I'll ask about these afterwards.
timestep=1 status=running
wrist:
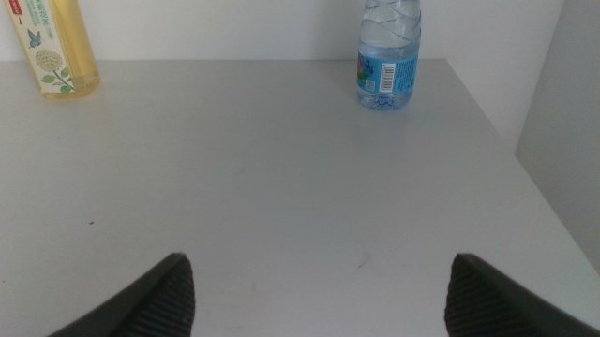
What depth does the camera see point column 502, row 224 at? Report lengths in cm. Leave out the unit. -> 34.3
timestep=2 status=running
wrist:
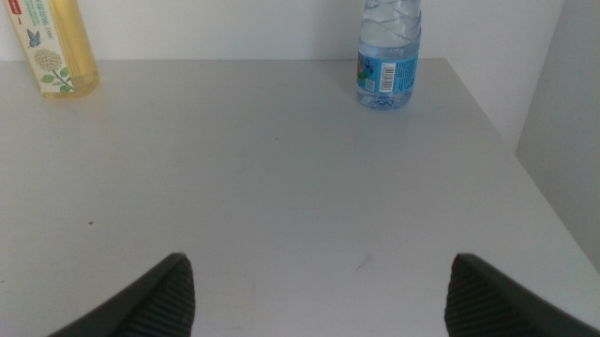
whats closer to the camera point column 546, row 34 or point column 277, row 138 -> point column 277, row 138
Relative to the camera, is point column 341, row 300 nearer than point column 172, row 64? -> yes
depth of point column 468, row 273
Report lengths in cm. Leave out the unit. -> 10.5
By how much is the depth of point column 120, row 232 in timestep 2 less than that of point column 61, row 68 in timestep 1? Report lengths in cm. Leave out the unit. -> 15.9
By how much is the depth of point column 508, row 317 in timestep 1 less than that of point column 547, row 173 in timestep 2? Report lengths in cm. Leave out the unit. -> 50.3
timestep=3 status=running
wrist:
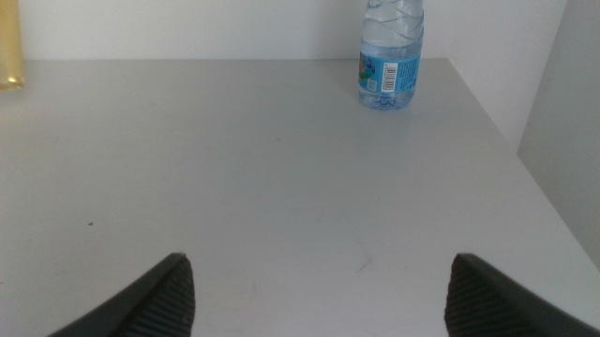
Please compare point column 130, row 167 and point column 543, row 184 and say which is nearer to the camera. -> point column 130, row 167
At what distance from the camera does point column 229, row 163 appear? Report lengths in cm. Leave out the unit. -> 40.9
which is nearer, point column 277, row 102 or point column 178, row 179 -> point column 178, row 179
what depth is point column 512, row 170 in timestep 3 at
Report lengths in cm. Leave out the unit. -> 40.2
